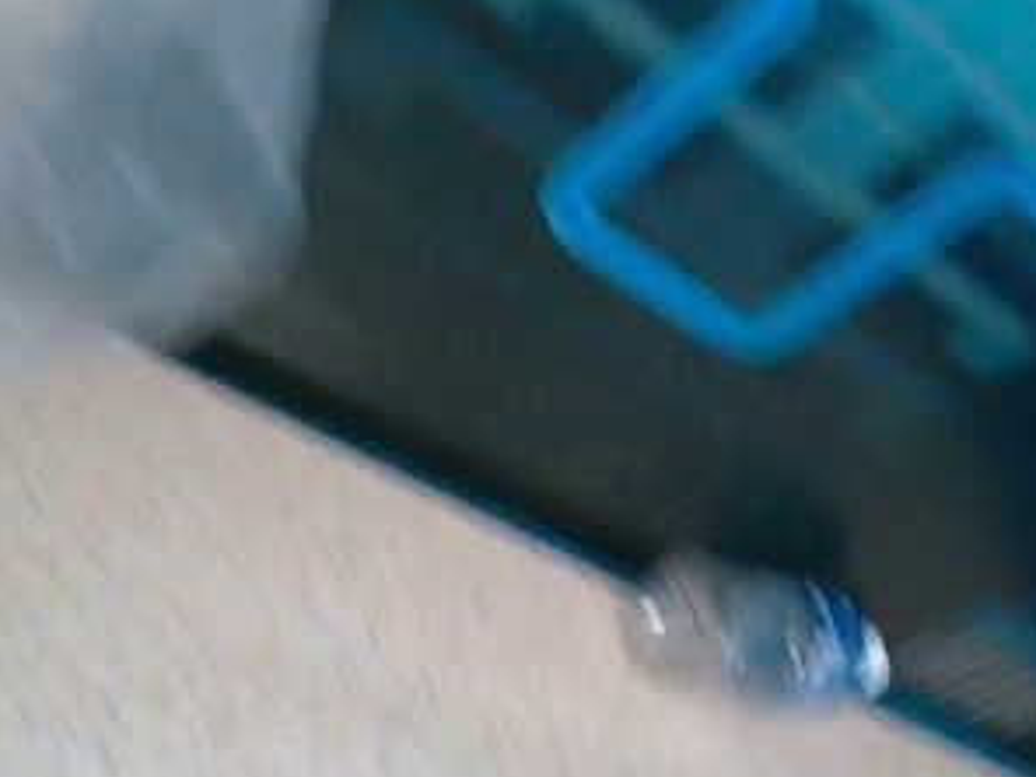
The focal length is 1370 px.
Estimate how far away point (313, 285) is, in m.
0.541
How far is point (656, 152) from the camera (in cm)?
50.8
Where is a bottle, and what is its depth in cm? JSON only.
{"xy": [771, 638], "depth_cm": 66.5}
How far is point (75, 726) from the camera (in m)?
0.437
